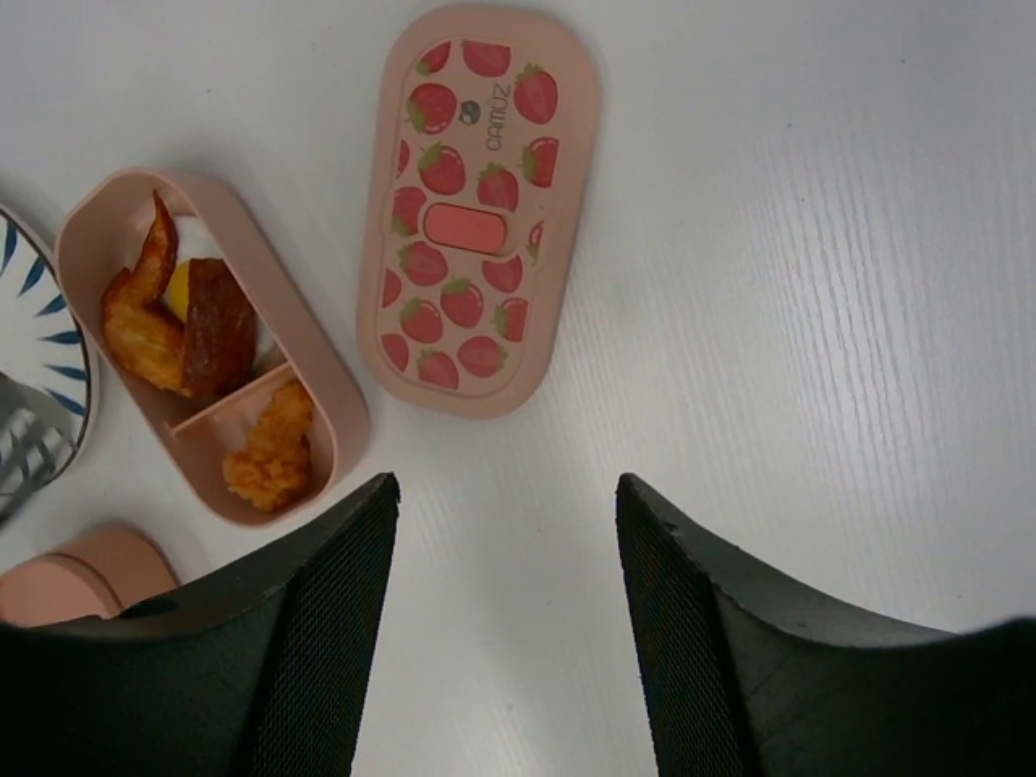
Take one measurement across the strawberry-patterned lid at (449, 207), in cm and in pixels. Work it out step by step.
Physical size ~ 10.2 cm
Edges: (370, 197), (576, 224)
Apparent size = sqrt((576 - 370)**2 + (224 - 197)**2) = 208 px
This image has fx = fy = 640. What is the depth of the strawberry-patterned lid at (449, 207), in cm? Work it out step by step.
Distance from the camera = focal length * physical size / apparent size = 640 * 10.2 / 208 = 31.4 cm
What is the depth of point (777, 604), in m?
0.076
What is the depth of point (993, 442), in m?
0.278
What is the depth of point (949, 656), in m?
0.041
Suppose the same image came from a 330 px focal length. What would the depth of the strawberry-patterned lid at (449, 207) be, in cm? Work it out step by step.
Distance from the camera = focal length * physical size / apparent size = 330 * 10.2 / 208 = 16.2 cm
